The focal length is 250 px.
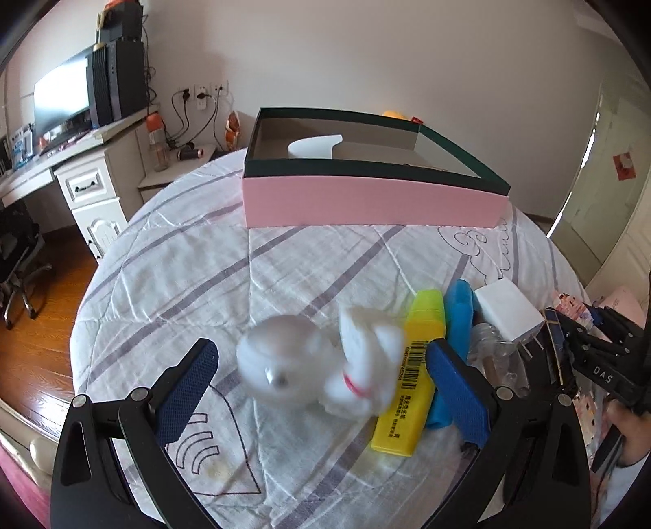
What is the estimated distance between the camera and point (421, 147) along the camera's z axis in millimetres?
376

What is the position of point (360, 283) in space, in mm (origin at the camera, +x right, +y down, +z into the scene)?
(27, 10, 167)

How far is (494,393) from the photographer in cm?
6.0

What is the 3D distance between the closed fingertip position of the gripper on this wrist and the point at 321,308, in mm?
22

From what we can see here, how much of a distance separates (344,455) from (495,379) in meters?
0.095

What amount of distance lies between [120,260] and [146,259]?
2.9 cm

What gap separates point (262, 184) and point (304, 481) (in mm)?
186

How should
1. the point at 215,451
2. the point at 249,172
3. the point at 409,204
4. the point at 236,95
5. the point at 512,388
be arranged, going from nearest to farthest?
1. the point at 215,451
2. the point at 512,388
3. the point at 249,172
4. the point at 409,204
5. the point at 236,95

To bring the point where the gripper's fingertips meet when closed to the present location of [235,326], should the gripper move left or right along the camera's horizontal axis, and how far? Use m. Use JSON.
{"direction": "left", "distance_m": 0.047}

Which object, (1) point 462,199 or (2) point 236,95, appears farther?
(2) point 236,95

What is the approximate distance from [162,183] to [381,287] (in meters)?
1.009

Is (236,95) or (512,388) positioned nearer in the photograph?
(512,388)

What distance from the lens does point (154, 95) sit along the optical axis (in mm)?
816

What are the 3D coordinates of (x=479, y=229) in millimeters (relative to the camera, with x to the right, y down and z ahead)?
(181, -44, 240)

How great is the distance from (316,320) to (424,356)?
0.210ft

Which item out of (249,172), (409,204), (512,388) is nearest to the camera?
(512,388)

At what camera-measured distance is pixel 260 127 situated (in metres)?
0.313

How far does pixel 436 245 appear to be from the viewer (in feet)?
0.686

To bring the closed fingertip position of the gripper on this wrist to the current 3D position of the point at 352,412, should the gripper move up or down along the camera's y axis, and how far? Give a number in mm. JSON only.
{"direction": "down", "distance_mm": 24}

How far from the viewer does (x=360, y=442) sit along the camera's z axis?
0.095 m

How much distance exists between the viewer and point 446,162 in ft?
1.052

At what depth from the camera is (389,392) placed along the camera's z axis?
0.288 ft

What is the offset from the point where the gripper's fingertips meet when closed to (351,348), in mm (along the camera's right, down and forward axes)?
(12, -4, -40)

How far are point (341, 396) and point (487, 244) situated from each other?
0.227 metres

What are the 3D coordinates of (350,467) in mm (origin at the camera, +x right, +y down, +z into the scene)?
(14, 89, 86)

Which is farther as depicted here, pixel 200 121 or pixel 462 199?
pixel 200 121

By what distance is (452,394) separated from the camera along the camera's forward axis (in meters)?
0.075
